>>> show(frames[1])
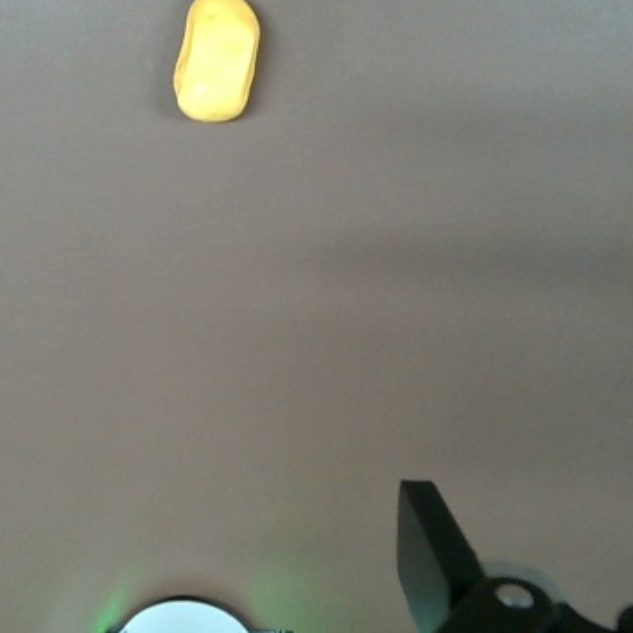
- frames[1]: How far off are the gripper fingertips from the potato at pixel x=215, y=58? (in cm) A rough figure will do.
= 39
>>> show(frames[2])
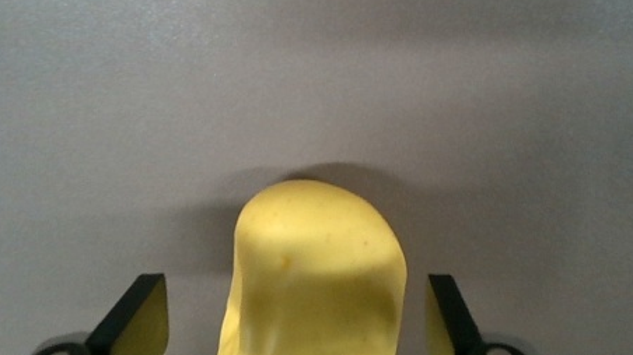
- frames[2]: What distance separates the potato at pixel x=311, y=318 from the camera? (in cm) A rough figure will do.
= 15
